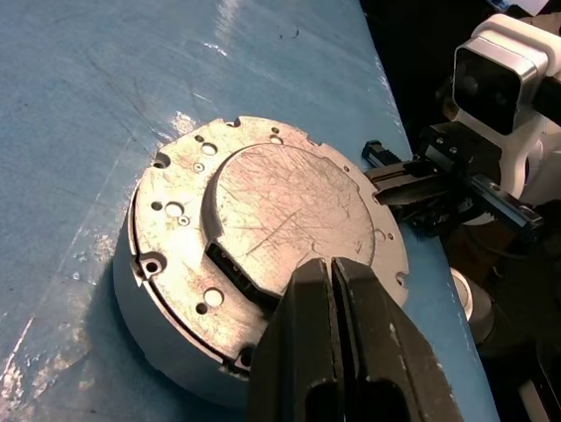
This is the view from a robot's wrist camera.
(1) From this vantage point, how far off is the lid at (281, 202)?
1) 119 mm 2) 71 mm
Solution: 1
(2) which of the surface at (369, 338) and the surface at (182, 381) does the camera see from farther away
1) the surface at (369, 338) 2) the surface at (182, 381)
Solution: 2
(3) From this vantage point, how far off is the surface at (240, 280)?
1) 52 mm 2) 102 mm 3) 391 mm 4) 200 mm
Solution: 2
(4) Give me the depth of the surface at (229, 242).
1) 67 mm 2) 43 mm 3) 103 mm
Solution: 3
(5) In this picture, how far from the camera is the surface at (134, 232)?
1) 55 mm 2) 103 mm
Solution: 2
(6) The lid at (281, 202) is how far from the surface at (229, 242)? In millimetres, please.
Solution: 24 mm.
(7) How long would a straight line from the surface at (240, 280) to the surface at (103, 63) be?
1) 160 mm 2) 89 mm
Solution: 1
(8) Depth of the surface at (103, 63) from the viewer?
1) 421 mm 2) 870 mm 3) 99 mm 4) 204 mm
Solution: 4
